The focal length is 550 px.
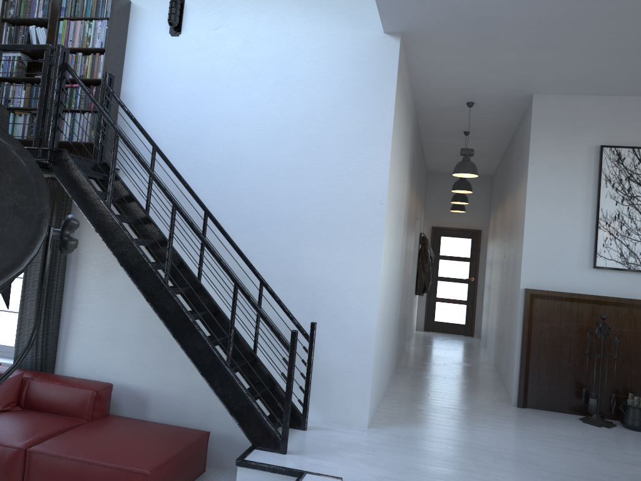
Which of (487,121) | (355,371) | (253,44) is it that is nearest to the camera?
(355,371)

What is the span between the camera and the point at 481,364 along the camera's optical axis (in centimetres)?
806

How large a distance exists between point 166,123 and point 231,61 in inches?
32.7

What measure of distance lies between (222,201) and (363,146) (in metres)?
1.35

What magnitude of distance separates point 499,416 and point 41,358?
4.32 m

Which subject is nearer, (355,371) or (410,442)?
(410,442)

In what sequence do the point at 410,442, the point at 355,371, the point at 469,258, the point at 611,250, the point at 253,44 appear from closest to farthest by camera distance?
the point at 410,442 → the point at 355,371 → the point at 253,44 → the point at 611,250 → the point at 469,258

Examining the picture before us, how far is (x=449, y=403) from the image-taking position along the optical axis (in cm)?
562

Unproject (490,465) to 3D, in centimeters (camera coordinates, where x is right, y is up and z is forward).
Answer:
(120, -175, 392)

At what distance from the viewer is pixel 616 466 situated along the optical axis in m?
4.14

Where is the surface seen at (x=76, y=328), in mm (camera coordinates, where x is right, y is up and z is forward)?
(-2270, -1026, 5165)

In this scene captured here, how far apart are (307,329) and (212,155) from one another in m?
1.77

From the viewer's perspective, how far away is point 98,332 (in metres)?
5.11

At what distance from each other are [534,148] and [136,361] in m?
4.55

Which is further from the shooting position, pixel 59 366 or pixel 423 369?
pixel 423 369

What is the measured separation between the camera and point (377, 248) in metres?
4.61

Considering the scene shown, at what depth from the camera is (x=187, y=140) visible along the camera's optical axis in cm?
508

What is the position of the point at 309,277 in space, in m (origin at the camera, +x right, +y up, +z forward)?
(-0.09, -0.51, 4.72)

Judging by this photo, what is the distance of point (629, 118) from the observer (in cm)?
576

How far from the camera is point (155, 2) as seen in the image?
17.3 ft

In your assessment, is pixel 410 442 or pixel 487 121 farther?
pixel 487 121

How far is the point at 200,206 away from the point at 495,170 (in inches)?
293

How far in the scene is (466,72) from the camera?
5522 mm
